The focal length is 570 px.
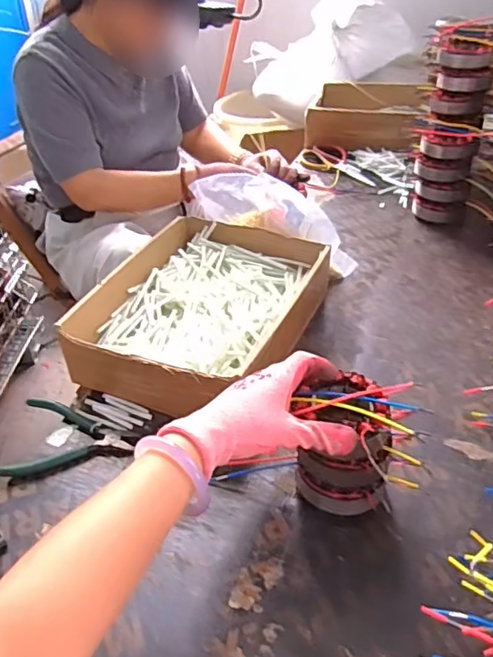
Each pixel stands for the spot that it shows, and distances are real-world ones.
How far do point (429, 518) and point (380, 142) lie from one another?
0.893 meters

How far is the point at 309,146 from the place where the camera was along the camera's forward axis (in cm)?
124.9

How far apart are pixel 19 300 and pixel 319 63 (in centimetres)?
101.6

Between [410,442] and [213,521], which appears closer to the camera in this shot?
[213,521]

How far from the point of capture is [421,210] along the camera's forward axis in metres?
1.027

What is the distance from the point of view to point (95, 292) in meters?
0.705

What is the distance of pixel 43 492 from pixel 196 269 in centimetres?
36.5

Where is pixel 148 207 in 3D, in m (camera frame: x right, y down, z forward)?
(-0.196, -0.240, 1.096)

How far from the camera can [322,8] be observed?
1.567m

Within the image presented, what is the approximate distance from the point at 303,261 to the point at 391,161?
18.67 inches

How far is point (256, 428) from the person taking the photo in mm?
455

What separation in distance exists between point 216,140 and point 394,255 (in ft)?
1.634

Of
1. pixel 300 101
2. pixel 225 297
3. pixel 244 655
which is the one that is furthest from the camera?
pixel 300 101

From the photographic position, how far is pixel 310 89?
150.6 centimetres

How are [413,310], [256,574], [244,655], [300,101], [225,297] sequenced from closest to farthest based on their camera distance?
[244,655]
[256,574]
[225,297]
[413,310]
[300,101]

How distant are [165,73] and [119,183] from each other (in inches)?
10.38

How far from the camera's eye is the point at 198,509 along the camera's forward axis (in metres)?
0.420

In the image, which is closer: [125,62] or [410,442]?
[410,442]

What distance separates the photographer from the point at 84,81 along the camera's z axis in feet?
3.245

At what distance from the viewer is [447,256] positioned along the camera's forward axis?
925mm

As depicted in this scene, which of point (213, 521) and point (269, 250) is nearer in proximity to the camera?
point (213, 521)

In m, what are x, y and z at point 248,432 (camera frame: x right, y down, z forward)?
(0.000, 0.081, 0.452)

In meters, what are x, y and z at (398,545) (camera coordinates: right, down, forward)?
(0.135, 0.194, 0.532)
